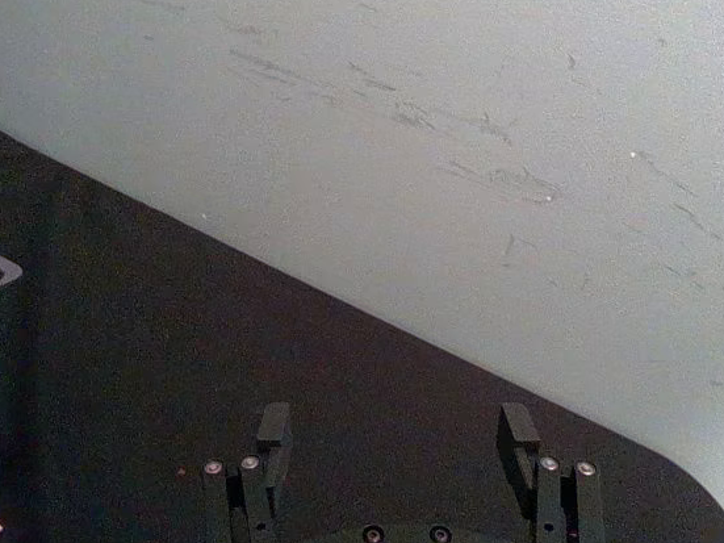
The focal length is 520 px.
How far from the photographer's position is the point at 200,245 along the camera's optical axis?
446 mm

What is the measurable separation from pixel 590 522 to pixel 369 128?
330 millimetres

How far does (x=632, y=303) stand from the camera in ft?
1.282

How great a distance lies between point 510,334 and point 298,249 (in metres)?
0.195

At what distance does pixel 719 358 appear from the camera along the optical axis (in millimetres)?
388

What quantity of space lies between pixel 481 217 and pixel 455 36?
5.26 inches

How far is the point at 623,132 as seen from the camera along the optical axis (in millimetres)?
347

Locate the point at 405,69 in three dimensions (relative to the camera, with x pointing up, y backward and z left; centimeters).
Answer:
(14.9, -37.4, -3.2)

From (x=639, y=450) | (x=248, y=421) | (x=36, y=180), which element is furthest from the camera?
(x=36, y=180)

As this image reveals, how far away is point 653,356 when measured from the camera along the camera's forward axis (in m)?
0.402

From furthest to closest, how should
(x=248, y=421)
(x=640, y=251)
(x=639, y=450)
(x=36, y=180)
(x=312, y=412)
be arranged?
(x=36, y=180) > (x=639, y=450) > (x=640, y=251) > (x=312, y=412) > (x=248, y=421)

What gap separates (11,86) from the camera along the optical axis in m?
0.481

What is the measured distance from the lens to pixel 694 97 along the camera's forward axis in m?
0.326

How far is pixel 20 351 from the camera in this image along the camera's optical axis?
0.297 metres

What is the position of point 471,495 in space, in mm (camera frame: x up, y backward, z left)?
(-139, -323, -68)

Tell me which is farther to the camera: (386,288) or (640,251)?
(386,288)

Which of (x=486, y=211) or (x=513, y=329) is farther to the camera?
(x=513, y=329)

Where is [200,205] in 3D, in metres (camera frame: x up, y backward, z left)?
(0.060, -0.471, 0.147)

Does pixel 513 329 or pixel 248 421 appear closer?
pixel 248 421

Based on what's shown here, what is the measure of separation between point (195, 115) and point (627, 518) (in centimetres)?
45.1

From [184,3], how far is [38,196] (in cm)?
19.8

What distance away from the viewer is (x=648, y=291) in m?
0.384

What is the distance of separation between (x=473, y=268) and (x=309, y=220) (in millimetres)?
144
